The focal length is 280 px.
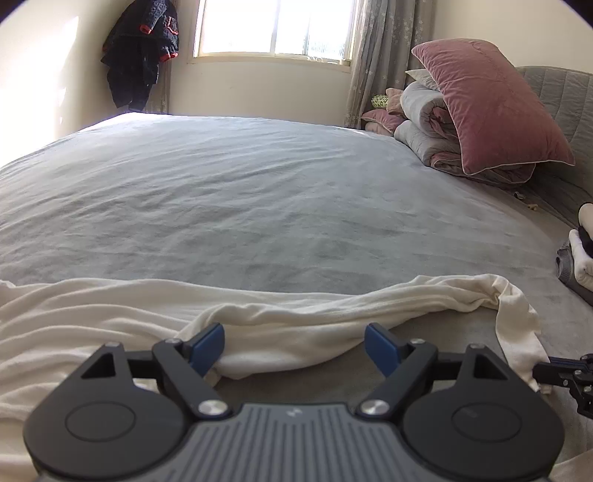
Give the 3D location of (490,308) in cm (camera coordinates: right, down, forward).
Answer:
(20.7, 4.9, 23.6)

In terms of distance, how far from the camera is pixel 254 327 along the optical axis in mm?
168

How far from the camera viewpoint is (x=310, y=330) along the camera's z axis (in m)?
0.17

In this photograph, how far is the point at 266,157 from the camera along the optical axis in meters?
0.59

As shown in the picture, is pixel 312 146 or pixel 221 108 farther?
pixel 221 108

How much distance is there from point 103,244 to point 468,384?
32.2 centimetres

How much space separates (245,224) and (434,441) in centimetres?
29.8

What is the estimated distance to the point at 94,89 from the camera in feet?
4.65

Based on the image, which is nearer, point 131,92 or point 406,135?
point 406,135

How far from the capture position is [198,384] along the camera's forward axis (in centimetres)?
7.1

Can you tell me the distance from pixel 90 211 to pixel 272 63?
2.31 m

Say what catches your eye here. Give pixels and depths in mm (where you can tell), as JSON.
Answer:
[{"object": "pink pillow", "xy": [493, 108], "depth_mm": 564}, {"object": "cream-white garment", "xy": [92, 318], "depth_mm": 158}, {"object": "window", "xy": [274, 27]}, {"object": "rolled grey quilt", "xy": [430, 122], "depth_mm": 795}, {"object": "dark jacket", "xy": [142, 48], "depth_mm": 1421}, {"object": "grey bed", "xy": [237, 193], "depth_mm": 393}]

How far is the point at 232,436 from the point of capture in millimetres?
51

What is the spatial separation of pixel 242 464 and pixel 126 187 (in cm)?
45.6

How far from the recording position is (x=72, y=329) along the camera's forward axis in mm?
139

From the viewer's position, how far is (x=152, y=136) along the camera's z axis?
2.453ft

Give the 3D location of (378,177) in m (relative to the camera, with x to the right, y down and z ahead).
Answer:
(0.188, -0.189, 0.579)
